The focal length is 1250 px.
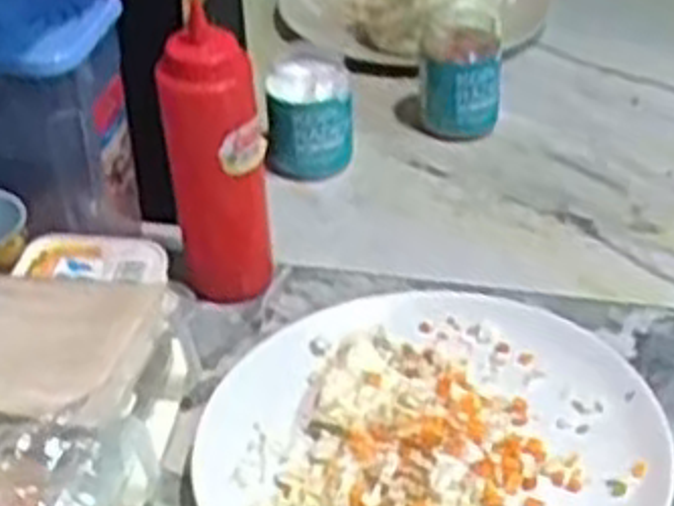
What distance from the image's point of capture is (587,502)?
2.257 ft

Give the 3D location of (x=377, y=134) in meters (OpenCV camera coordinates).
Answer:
(0.033, -0.097, 1.024)

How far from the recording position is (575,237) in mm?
920

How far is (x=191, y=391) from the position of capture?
779 mm

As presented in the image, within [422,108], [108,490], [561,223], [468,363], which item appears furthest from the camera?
[422,108]

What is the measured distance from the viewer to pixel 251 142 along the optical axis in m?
0.799

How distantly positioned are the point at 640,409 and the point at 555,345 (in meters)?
0.074

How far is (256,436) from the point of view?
2.386ft

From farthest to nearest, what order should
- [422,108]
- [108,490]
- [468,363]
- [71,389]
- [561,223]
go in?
1. [422,108]
2. [561,223]
3. [468,363]
4. [108,490]
5. [71,389]

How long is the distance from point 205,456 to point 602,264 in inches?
13.29

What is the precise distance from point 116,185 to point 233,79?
0.130 metres

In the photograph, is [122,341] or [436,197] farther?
[436,197]

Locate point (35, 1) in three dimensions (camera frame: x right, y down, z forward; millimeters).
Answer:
(-185, -156, 793)

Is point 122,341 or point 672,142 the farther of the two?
point 672,142

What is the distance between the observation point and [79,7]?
79.7 centimetres

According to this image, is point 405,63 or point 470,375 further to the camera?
point 405,63

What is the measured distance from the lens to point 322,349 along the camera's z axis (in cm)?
79.2

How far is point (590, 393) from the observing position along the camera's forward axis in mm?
753

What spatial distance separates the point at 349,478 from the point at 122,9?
1.099ft

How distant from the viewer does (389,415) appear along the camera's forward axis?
2.395ft

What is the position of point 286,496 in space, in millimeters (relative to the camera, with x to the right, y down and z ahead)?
(-28, 134, 688)

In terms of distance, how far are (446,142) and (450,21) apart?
0.107 m

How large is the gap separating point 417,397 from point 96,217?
0.856ft
